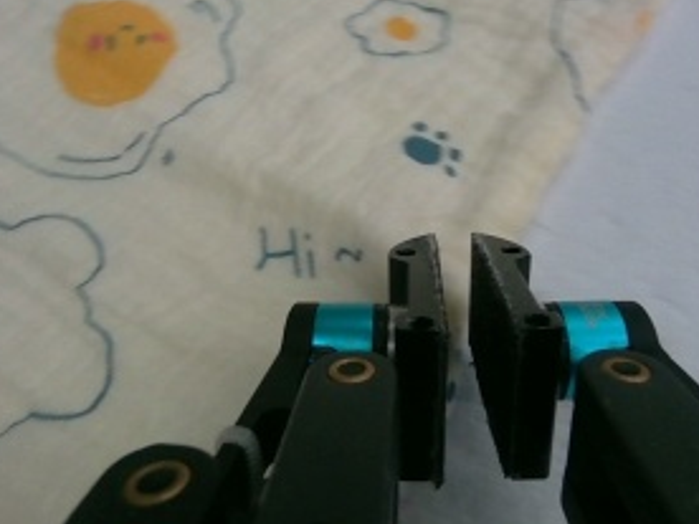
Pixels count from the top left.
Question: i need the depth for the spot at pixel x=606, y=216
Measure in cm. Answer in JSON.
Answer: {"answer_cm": 12.8}

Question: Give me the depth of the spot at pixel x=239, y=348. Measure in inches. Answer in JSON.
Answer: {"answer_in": 4.4}

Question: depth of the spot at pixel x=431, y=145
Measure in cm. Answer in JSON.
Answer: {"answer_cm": 13.9}

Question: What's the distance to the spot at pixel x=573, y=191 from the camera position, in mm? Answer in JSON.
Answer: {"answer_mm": 132}

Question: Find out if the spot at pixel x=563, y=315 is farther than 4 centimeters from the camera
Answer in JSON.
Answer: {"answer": true}

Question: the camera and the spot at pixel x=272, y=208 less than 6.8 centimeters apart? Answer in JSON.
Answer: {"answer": false}

